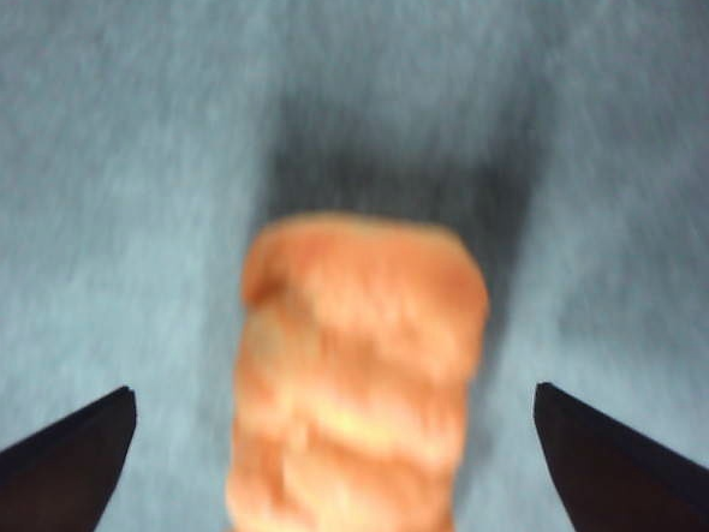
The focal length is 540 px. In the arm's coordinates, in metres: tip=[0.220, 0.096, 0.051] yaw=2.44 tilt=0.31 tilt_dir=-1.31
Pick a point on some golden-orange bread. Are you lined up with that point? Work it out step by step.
Golden-orange bread: at (398, 285)
Going straight down, the gripper lands at: (338, 402)
Offset right in the picture ≈ 0.012 m
Offset up in the picture ≈ 0.029 m
Picture right, in the arm's axes = (cos(yaw), sin(yaw)) = (cos(2.44), sin(2.44)) = (-0.764, 0.645)
Picture up, in the arm's axes = (-sin(yaw), cos(yaw)) = (-0.645, -0.764)
Move = offset right × picture right + offset up × picture up = 0.012 × (-0.764, 0.645) + 0.029 × (-0.645, -0.764) = (-0.028, -0.014) m
Goal = tip + move = (0.220, 0.096) + (-0.028, -0.014) = (0.192, 0.082) m
Distance to move = √((-0.028)² + (-0.014)²) = 0.031 m
Lined up (within 0.02 m)? 0.031 ≥ 0.02, so no
